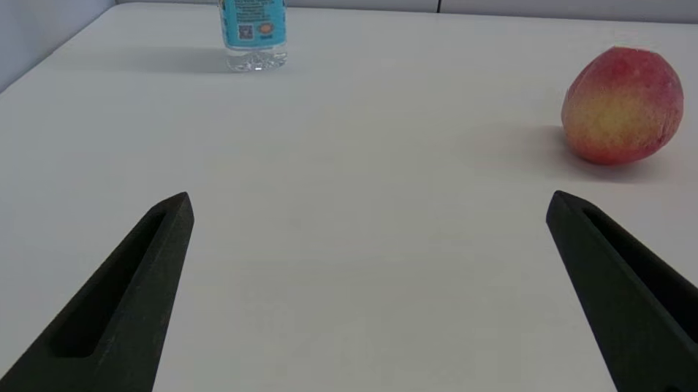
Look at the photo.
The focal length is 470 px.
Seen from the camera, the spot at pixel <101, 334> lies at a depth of 0.081 m.
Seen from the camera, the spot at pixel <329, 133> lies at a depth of 0.362 m.
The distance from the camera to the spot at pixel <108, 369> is 0.070 m.
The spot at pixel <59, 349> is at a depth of 0.073 m.
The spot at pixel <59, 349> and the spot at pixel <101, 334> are 0.008 m apart.
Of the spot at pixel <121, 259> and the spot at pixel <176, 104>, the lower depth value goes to the spot at pixel <121, 259>.
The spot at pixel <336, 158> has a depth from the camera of 0.335 m.
